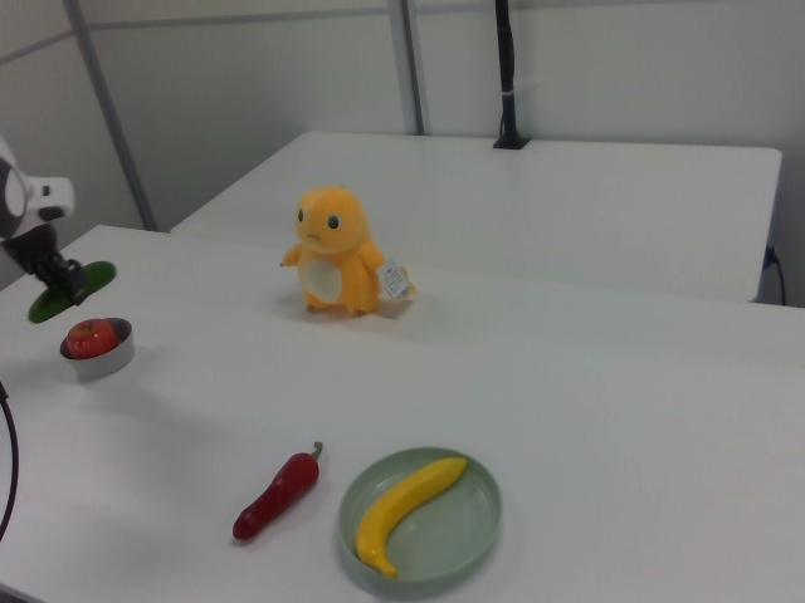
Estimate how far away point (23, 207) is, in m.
0.99
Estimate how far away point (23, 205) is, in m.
0.99
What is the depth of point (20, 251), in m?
1.10
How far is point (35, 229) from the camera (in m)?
1.09
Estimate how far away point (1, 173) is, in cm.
95.9
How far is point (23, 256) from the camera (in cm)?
110.8
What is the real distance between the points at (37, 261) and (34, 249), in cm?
5.8
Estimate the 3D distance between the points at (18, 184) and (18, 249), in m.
0.14
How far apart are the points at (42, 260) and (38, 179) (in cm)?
12.6
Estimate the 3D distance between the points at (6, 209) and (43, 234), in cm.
16.1
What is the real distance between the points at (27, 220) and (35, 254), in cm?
6.8
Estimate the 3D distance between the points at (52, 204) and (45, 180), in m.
0.05
